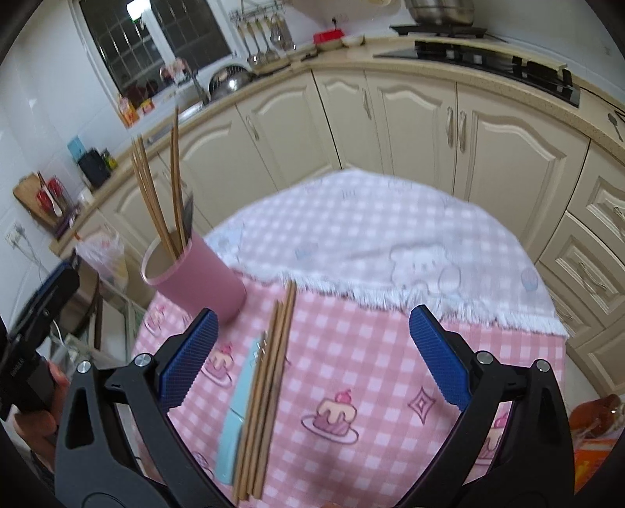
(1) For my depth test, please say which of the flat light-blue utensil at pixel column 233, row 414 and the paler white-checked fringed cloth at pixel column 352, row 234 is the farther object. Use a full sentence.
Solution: Of the two, the flat light-blue utensil at pixel column 233, row 414 and the paler white-checked fringed cloth at pixel column 352, row 234, the farther is the paler white-checked fringed cloth.
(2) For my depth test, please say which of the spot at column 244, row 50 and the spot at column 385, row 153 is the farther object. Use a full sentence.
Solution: Of the two, the spot at column 244, row 50 and the spot at column 385, row 153, the farther is the spot at column 244, row 50.
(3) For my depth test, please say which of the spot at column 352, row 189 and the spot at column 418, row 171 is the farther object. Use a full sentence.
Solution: Of the two, the spot at column 352, row 189 and the spot at column 418, row 171, the farther is the spot at column 418, row 171.
